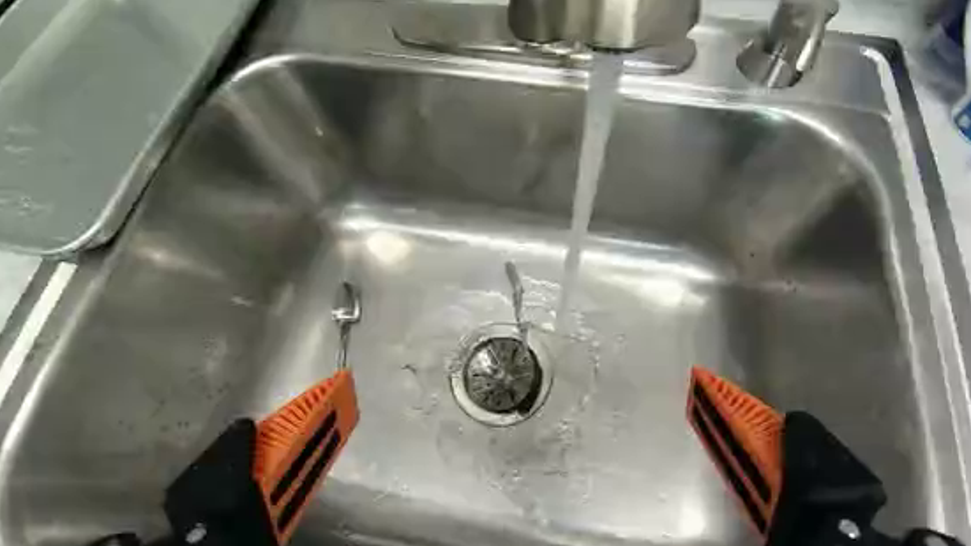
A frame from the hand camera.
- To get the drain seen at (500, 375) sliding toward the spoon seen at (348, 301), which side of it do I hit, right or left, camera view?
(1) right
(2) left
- 1
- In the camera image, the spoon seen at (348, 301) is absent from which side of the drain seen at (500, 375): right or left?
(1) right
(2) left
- 1
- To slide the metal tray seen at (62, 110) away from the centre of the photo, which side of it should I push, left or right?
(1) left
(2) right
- 2
